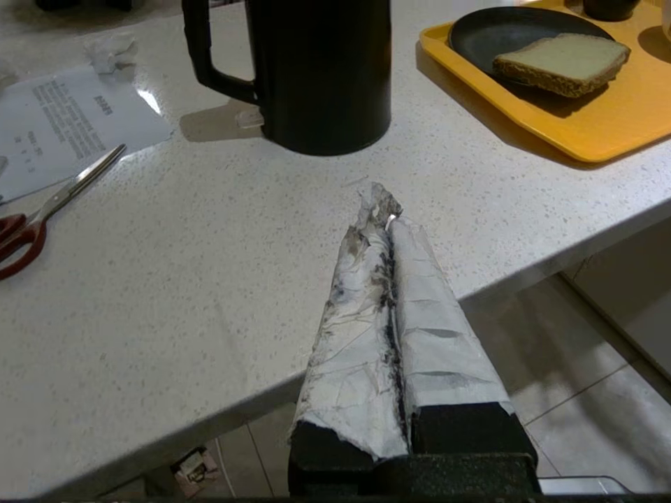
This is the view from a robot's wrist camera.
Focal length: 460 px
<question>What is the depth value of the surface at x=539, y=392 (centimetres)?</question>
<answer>113.4 centimetres</answer>
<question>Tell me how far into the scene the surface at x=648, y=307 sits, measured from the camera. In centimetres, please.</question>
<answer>104.3 centimetres</answer>
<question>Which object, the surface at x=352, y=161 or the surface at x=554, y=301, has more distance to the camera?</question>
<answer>the surface at x=554, y=301</answer>
